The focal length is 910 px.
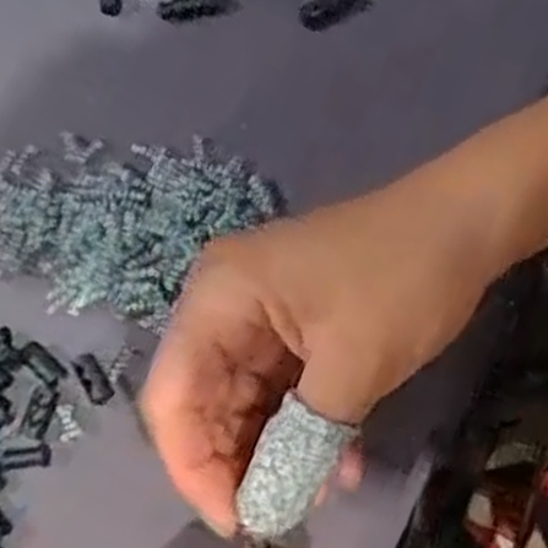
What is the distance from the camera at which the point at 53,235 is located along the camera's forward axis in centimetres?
38.9

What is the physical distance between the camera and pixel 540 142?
291mm

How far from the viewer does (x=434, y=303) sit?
0.906ft

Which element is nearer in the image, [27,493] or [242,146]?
[27,493]

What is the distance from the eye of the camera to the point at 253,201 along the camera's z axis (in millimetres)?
380

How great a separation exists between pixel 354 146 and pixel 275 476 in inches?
11.24

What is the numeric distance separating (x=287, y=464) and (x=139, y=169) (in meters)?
0.168

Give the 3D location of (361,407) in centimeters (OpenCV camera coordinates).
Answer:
(2.6, 3.9, 27.3)

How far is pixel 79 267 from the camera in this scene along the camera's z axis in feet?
1.255

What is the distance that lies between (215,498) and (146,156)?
0.167m

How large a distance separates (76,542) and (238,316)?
5.48 inches

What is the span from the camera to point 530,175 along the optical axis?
289 mm

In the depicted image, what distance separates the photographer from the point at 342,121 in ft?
1.693

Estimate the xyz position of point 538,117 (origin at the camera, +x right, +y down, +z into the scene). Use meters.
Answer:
(0.088, -0.052, 0.294)

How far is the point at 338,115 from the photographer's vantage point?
0.515 meters

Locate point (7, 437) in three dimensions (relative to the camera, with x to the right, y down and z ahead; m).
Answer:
(-0.097, 0.059, 0.367)

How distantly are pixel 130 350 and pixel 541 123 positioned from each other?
0.592 feet

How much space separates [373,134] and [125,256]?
0.192 meters

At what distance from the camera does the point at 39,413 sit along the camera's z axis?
36.8cm
